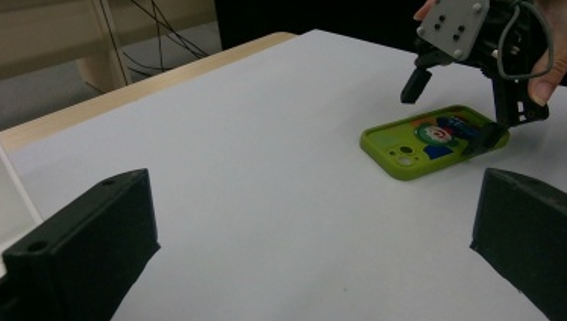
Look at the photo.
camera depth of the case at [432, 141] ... 340 mm
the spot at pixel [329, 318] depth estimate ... 206 mm
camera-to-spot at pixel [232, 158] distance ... 338 mm
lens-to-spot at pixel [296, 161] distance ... 334 mm
